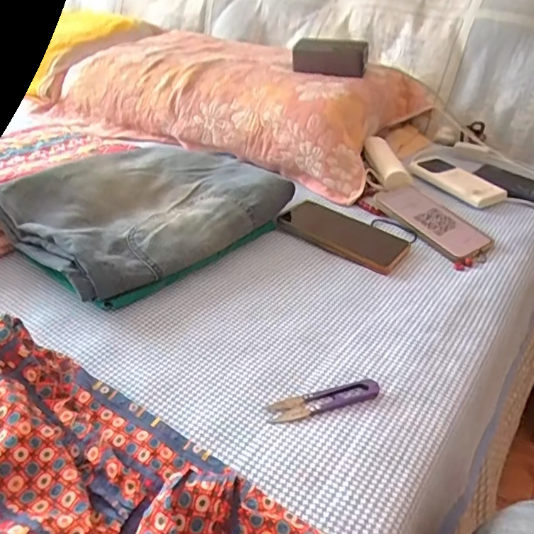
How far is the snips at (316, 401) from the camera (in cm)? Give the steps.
Edges: (270, 416), (379, 388)
True size: about 9.8 cm
Size in pixels = sqrt((379 - 270)^2 + (416 - 388)^2) = 113 px
Focal length: about 500 px
Distance = focal length * true size / size in pixels = 500 * 9.8 / 113 = 43.4 cm
